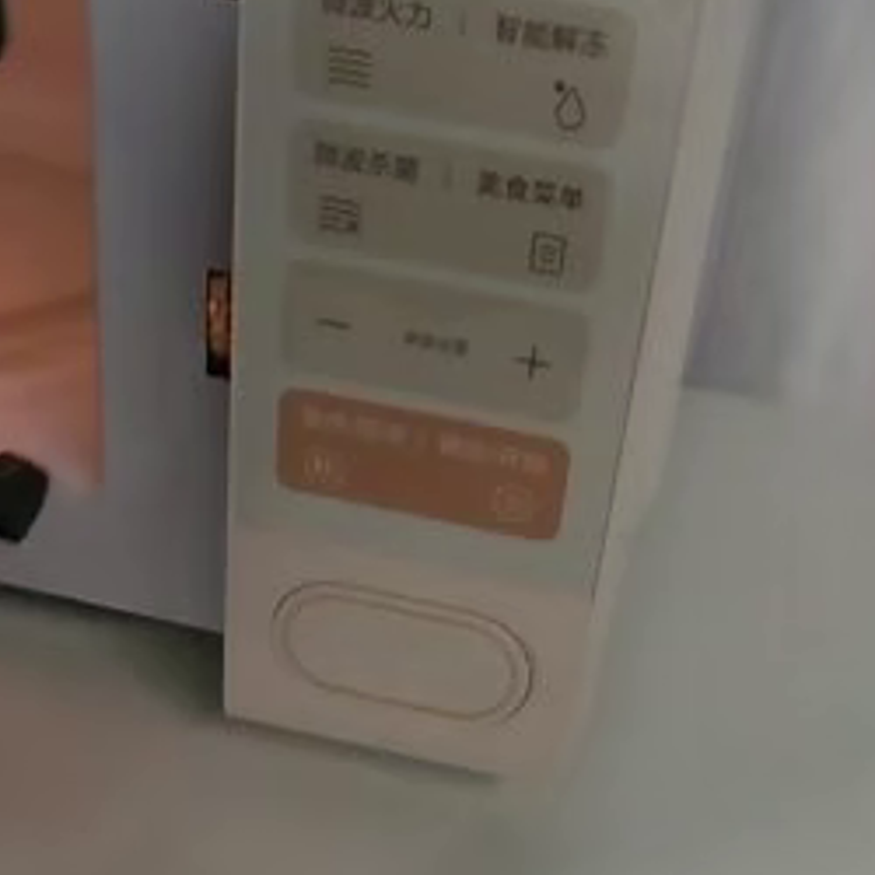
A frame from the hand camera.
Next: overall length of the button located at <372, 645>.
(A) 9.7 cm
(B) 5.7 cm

B

